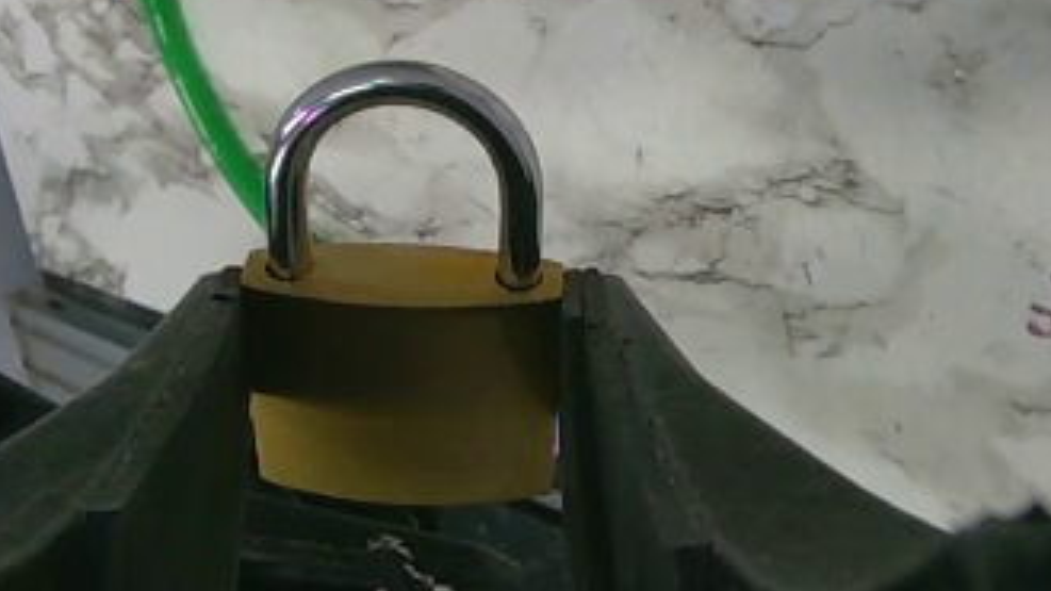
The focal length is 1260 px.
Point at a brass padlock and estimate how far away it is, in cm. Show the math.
Location: (400, 362)
Opposite edges: (244, 282), (560, 282)
Apparent span = 560 - 244 = 316 px
True span: about 3.5 cm
Distance = focal length * true span / apparent span = 1260 * 3.5 / 316 = 14.0 cm
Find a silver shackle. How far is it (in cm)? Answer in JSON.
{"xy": [423, 84], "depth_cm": 12.7}
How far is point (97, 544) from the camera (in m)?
0.074
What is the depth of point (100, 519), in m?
0.078
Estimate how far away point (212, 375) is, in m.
0.111
